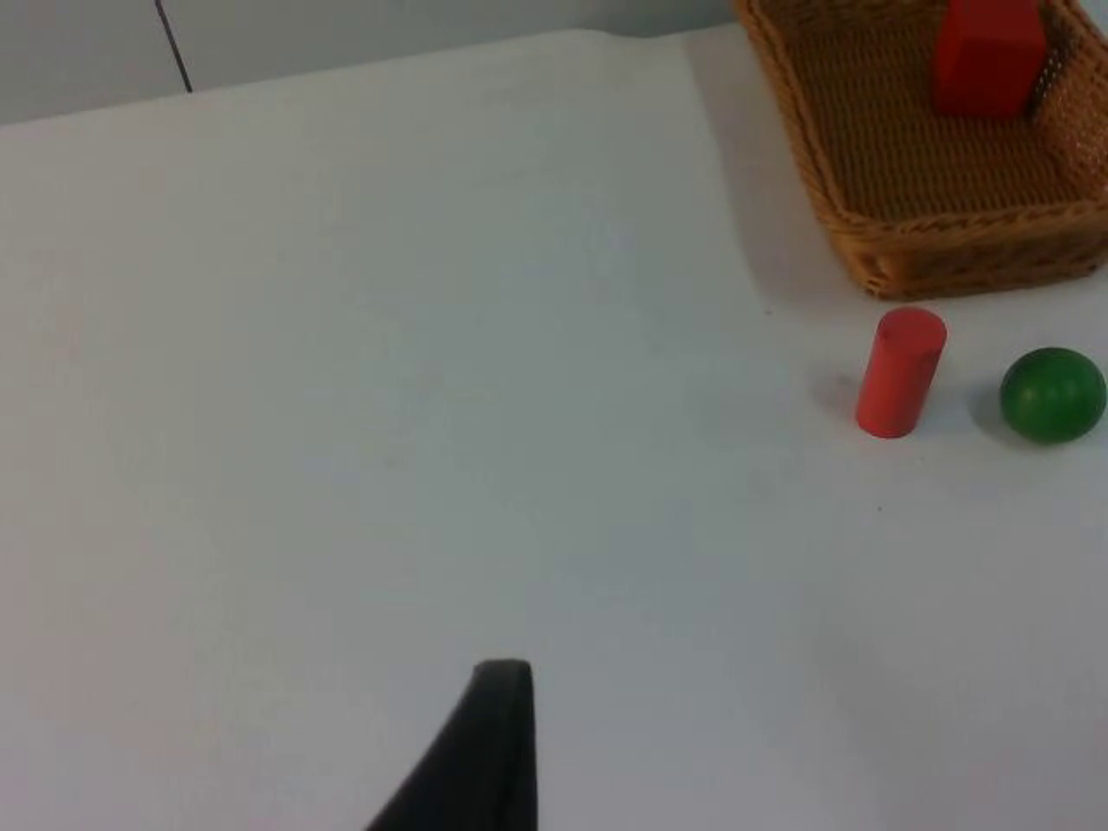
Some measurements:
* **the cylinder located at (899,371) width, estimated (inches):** 1.1
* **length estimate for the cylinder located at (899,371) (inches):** 2.6
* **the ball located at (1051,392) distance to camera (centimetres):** 48.3
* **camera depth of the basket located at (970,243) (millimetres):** 534
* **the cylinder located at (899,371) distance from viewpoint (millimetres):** 473
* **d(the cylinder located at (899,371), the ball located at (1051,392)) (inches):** 2.8
